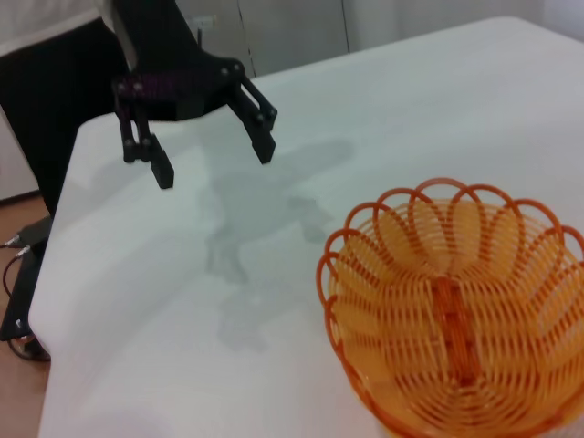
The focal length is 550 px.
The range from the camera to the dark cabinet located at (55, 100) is 117.3 cm.
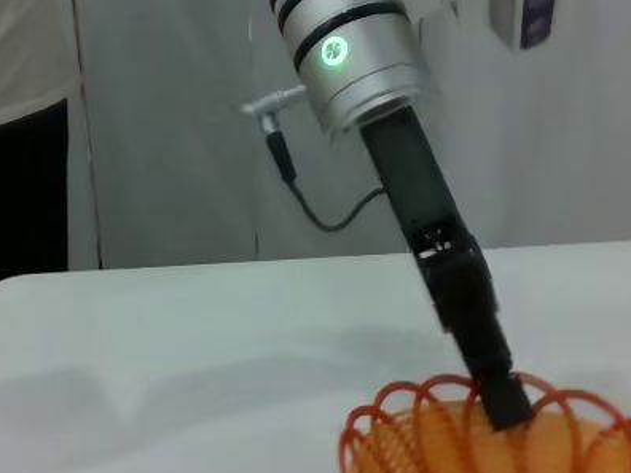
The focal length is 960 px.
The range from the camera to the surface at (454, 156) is 176.3 cm.
